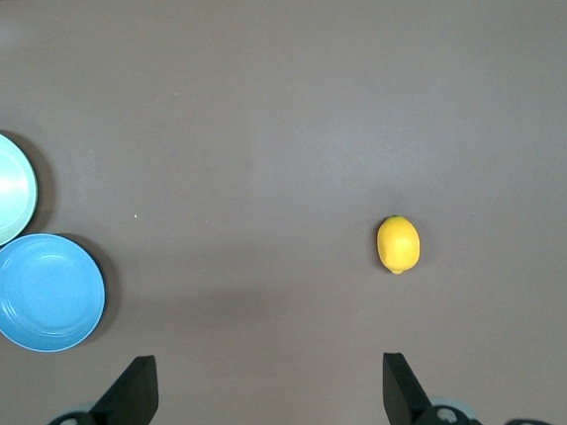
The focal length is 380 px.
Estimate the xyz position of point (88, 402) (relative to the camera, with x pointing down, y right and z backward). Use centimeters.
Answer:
(33.1, -33.9, -66.1)

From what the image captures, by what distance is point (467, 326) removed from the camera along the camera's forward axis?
632mm

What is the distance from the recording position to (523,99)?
1.991 feet

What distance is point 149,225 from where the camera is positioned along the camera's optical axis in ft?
2.10

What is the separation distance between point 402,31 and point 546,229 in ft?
1.32

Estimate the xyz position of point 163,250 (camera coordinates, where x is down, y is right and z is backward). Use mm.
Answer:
(64, -199, -642)

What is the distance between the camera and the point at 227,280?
2.103ft

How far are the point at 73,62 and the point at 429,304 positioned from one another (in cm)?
70.7

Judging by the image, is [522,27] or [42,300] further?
[42,300]

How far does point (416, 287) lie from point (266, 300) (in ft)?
0.82

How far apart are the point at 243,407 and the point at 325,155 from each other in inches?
17.82

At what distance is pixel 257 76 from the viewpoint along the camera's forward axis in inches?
24.41

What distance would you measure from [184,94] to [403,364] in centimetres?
58.5

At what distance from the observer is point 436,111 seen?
61.3cm

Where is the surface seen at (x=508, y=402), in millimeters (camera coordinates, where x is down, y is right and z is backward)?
(330, 389, -637)

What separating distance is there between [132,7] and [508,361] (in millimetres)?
855

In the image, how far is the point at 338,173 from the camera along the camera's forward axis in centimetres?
62.5

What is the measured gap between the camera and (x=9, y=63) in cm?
63.3

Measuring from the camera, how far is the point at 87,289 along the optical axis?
63.7 cm
